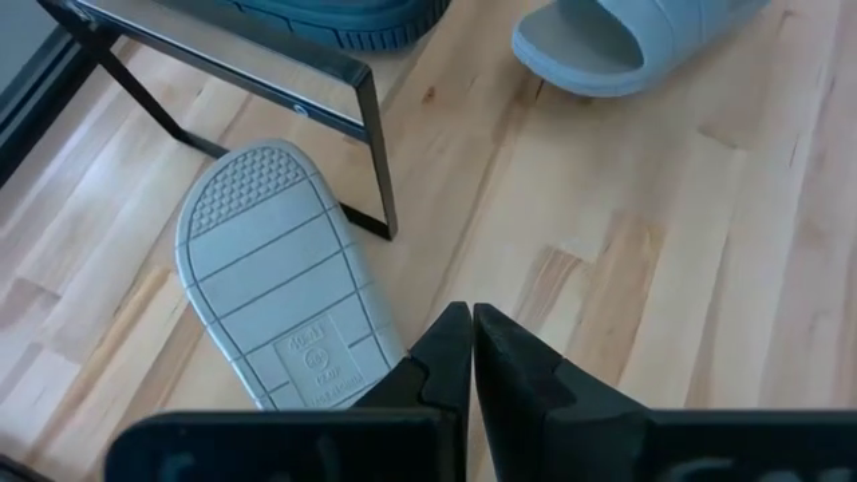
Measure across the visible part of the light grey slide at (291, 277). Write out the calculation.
Actual size ~ 9.7 cm
Edge pixels: (206, 323), (357, 243)
Apparent size = sqrt((357 - 206)**2 + (323 - 243)**2) = 171 px
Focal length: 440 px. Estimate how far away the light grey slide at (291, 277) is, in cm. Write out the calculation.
Distance from the camera = focal length * actual size / apparent size = 440 * 9.7 / 171 = 25.0 cm
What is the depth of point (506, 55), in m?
0.374
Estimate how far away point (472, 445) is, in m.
0.290
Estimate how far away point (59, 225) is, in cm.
32.8
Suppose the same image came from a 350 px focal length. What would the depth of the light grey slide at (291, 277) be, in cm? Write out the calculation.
Distance from the camera = focal length * actual size / apparent size = 350 * 9.7 / 171 = 19.9 cm
